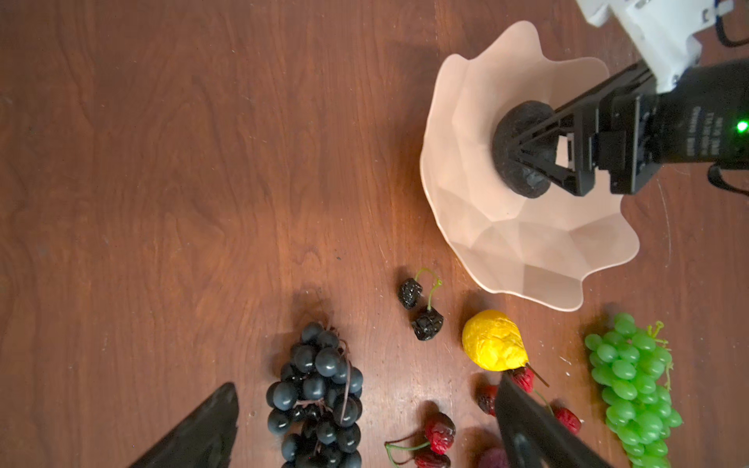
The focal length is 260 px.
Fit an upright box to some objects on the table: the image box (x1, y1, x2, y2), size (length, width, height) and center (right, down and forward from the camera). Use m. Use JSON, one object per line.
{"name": "red berry", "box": [425, 413, 456, 455], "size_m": [0.029, 0.021, 0.025], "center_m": [0.063, 0.182, 0.258]}

